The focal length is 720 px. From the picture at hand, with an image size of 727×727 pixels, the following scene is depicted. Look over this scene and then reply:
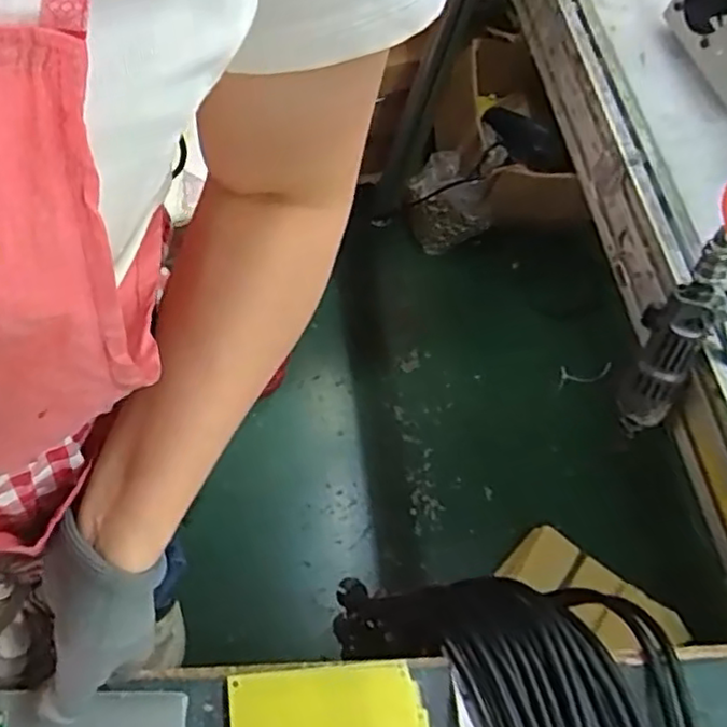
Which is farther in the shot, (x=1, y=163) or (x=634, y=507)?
(x=634, y=507)

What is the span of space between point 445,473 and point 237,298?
108.6 cm

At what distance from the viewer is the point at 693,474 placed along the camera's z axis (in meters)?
0.728

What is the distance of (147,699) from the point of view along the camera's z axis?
418 mm

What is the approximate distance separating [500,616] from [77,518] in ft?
1.140

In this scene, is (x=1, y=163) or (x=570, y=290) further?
(x=570, y=290)

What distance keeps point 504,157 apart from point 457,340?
378mm

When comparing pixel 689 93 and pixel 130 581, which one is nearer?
pixel 130 581

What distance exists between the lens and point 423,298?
1535mm

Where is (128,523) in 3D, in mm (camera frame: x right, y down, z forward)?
(-122, 81, 362)

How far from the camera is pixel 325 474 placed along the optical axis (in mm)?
1354

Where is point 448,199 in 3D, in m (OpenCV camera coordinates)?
(0.162, -0.344, 1.511)

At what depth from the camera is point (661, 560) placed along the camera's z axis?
142.1 centimetres

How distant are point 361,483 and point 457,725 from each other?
82.7cm

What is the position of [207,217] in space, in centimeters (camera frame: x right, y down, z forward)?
(-7.6, -7.2, 33.3)

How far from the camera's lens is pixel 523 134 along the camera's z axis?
4.997 ft

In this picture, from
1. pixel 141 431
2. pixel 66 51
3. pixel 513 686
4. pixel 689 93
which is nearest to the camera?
pixel 66 51

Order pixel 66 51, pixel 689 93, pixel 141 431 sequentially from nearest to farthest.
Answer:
pixel 66 51 → pixel 141 431 → pixel 689 93

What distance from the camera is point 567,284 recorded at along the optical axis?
162.0 cm

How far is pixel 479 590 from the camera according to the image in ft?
2.064

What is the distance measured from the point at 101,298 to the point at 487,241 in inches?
56.12

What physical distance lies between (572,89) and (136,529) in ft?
2.354

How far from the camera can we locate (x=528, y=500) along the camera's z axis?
140.6 centimetres
